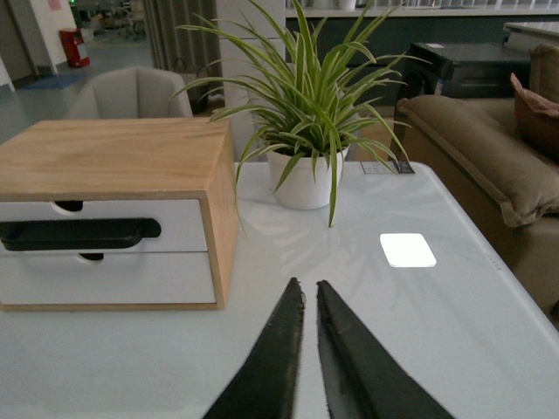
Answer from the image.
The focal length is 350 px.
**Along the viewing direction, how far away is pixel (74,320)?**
I'd say 50 centimeters.

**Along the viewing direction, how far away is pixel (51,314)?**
I'd say 51 centimeters.

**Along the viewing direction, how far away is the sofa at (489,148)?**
I'd say 117 centimeters.

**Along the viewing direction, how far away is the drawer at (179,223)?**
I'd say 43 centimeters.

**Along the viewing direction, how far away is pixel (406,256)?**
I'd say 63 centimeters.

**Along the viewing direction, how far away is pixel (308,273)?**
I'd say 59 centimeters.

